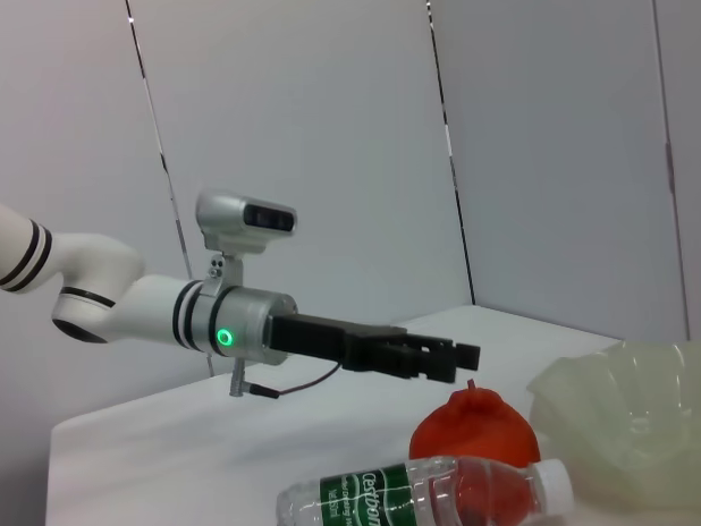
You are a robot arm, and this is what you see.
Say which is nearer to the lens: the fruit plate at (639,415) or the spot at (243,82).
The fruit plate at (639,415).

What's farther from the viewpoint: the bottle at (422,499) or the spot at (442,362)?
The spot at (442,362).

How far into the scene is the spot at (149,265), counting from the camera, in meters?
0.880 m.

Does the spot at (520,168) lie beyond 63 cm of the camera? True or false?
True.

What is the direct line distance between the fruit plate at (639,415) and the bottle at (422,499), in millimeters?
252 mm.

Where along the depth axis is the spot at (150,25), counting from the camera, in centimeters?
83.7 cm.

